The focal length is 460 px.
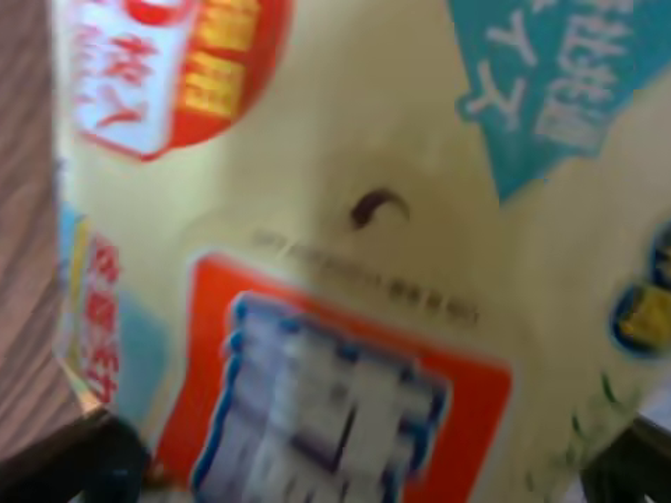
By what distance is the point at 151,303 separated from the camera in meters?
0.065

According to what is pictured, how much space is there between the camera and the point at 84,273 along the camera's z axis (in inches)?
2.80

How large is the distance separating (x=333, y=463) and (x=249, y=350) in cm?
1.9

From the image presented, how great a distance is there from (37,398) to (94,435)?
3.38 inches

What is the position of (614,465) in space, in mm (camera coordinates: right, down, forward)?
(49, 38, 76)

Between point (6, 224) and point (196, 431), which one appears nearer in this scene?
point (196, 431)

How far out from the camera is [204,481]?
69 millimetres

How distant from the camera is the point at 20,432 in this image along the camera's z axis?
152 mm

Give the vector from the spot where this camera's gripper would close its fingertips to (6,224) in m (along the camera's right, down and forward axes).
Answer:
(-0.090, -0.041, 0.026)

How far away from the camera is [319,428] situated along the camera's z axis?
2.42 inches

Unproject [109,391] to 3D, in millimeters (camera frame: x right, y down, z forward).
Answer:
(-36, 23, 75)

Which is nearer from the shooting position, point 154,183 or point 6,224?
point 154,183

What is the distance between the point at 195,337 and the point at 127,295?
1.2cm

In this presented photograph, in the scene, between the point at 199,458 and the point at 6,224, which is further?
the point at 6,224

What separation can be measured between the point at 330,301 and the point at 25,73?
95 millimetres

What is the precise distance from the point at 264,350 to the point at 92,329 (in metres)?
0.031

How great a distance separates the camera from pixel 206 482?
6.9 centimetres

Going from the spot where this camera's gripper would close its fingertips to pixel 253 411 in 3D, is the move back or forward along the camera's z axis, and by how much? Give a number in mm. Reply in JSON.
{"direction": "back", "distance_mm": 31}

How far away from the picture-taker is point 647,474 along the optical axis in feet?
0.222

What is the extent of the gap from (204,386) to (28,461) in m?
0.027

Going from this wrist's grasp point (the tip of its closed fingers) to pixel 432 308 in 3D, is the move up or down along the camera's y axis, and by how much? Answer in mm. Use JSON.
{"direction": "up", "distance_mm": 28}

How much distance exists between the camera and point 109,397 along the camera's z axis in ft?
0.247

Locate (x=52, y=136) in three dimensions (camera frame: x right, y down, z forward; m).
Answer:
(-0.065, -0.027, 0.107)

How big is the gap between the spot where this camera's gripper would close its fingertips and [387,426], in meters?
0.038

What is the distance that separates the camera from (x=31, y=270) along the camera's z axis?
124mm
